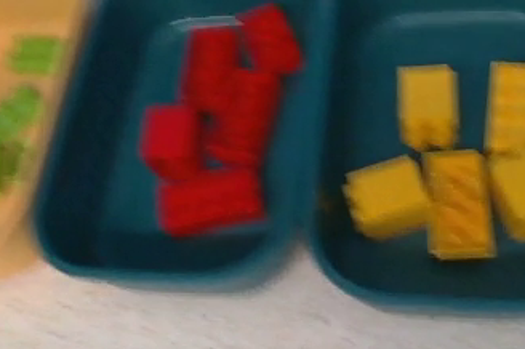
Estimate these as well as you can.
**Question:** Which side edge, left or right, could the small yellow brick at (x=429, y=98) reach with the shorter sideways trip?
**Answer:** right

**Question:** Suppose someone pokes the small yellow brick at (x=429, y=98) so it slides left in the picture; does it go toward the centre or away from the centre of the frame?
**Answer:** toward the centre

